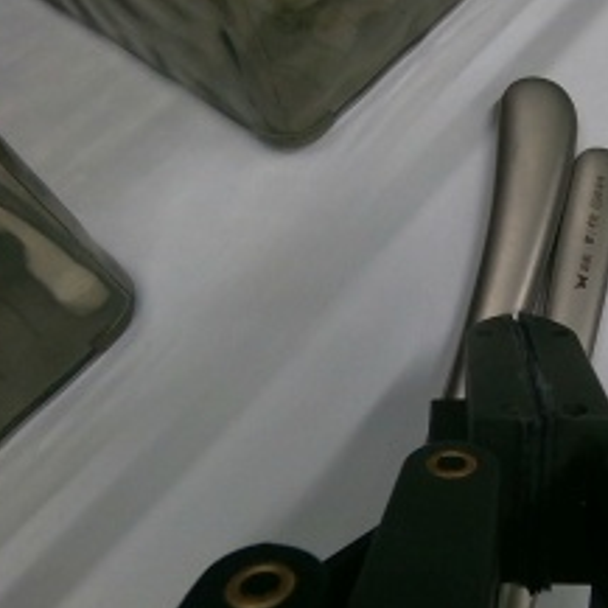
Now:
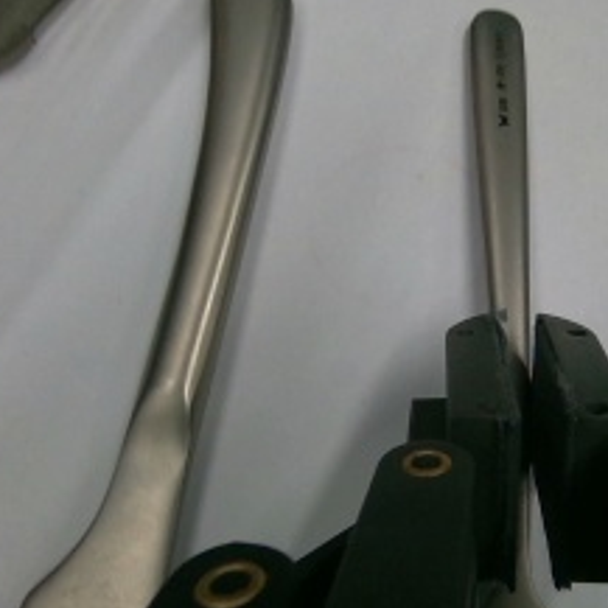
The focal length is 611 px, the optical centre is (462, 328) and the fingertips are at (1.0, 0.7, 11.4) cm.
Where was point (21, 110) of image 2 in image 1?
[307, 186]
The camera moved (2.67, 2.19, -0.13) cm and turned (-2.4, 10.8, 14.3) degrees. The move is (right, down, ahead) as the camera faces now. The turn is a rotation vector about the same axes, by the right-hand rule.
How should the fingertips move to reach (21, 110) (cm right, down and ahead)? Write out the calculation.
In image 1: (307, 186)
Lens distortion: small
Without the rotation = (307, 186) rotated by (2.4, -10.8, -14.3) degrees = (138, 209)
Shift in x = 138 − 21 = 117 px
Pixels from centre = 138 − 462 = -324 px
Depth = (focal length × move right − pixels from centre × move ahead) ÷ shift = (611 × 2.67 − (-324) × (-0.13)) ÷ 117 = (1631.37 − 42.12) ÷ 117 = 1589.25 ÷ 117 = 13.6 cm
Right of the camera ≈ -10.0 cm
Down from the camera ≈ -4.9 cm
Offset = (right, down, depth) − fingertips = (-10.0, -4.9, 13.6) − (1.0, 0.7, 11.4) = (-11.0, -5.6, 2.2) cm
If I closed now, would that point be between the fingertips? no
